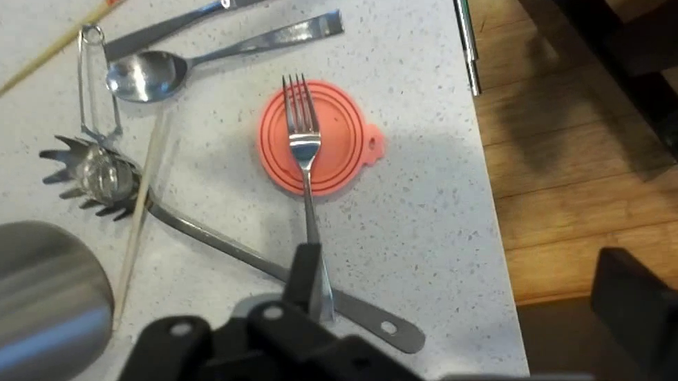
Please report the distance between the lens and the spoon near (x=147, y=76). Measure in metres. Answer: Approximately 0.411 metres.
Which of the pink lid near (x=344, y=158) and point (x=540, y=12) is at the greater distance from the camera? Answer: Point (x=540, y=12).
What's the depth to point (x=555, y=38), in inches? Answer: Approximately 46.4 inches.
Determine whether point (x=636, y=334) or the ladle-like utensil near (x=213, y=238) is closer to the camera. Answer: Point (x=636, y=334).
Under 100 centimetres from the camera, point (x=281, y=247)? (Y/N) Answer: Y.
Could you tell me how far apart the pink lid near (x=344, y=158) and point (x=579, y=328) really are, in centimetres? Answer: Approximately 91.8 centimetres.
